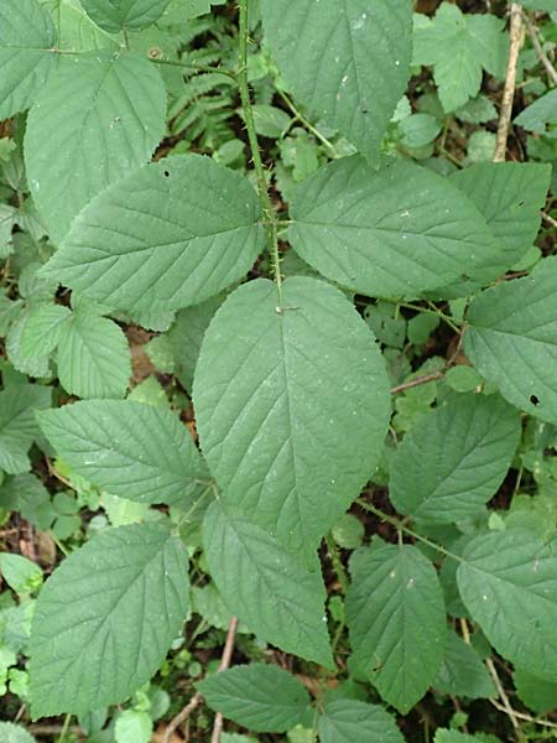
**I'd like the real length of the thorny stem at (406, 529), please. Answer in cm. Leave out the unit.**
5

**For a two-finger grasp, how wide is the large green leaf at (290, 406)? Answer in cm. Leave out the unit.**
7

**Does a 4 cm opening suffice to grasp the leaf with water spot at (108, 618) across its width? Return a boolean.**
False

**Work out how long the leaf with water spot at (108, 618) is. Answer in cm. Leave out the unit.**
9

